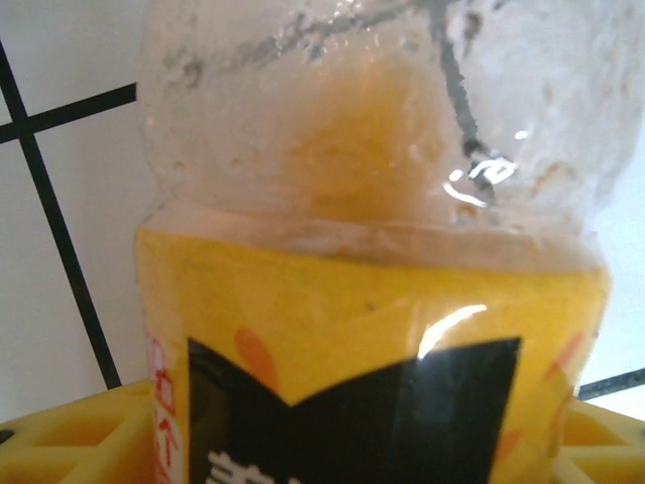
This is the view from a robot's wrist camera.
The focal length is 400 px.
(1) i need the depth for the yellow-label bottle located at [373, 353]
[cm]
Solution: approx. 4.6 cm
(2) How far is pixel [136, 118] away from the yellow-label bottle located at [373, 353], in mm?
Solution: approx. 79 mm
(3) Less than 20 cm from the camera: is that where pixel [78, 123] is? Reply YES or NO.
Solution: YES
